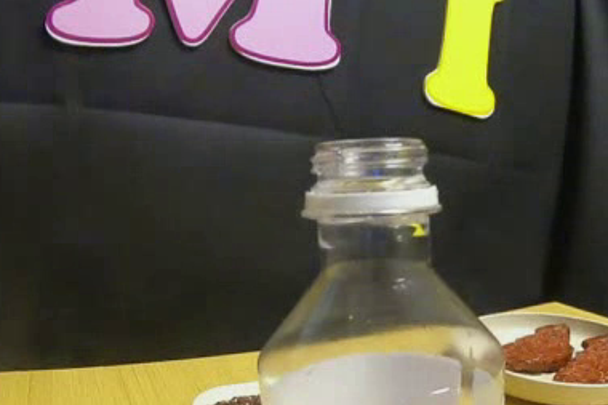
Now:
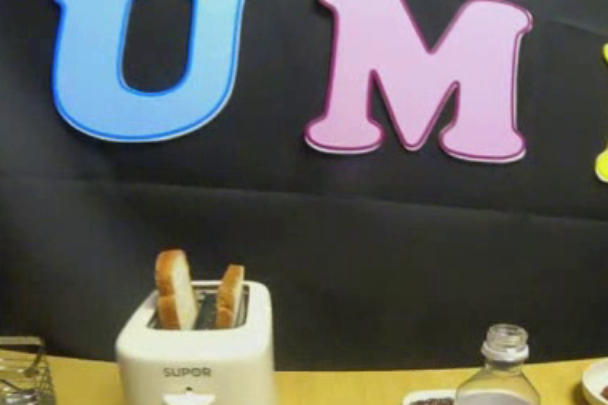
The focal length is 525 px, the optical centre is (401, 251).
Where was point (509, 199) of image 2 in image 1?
[318, 120]
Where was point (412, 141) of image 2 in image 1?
[192, 35]
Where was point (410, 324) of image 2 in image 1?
[192, 292]
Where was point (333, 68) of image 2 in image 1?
out of view
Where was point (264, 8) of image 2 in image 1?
out of view
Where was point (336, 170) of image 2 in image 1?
[87, 72]
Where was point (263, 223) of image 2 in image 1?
out of view
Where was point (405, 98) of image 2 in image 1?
out of view
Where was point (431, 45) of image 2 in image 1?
out of view
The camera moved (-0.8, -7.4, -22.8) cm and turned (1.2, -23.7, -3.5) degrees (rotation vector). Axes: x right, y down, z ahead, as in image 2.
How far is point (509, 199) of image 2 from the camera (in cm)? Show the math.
In image 1: (318, 120)
Lens distortion: too large to triangulate
Depth ≈ 84.5 cm
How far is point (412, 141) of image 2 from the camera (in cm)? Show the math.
In image 1: (192, 35)
Lens distortion: too large to triangulate
Depth ≈ 77.1 cm
